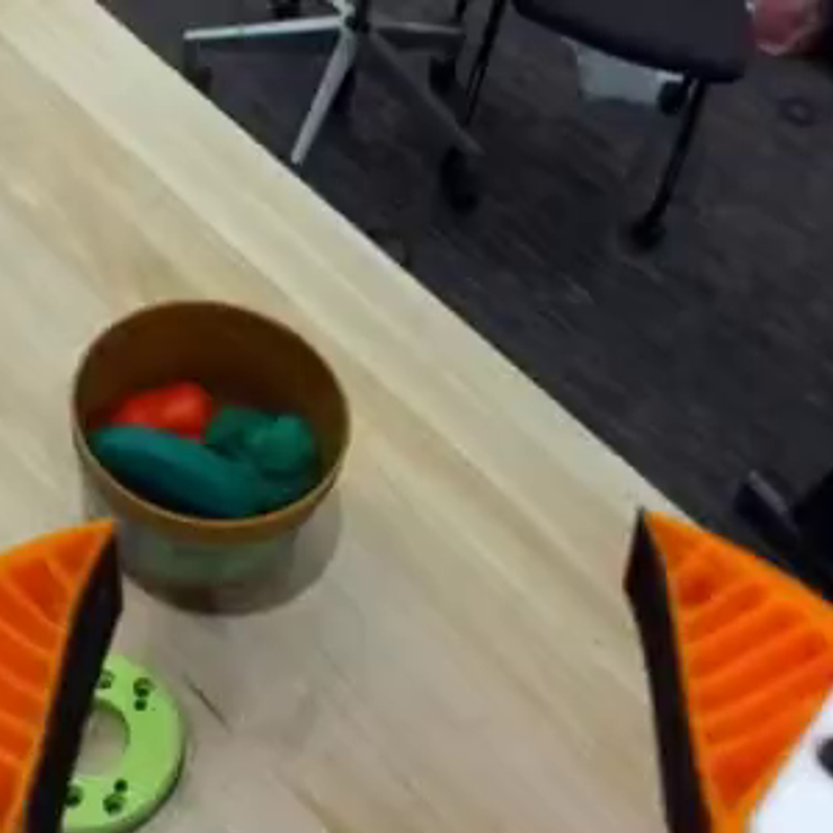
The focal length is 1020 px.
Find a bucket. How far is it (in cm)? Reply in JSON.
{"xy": [212, 345], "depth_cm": 56.1}
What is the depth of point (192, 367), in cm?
57.1
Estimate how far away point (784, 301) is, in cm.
216.6
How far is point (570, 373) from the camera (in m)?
1.928
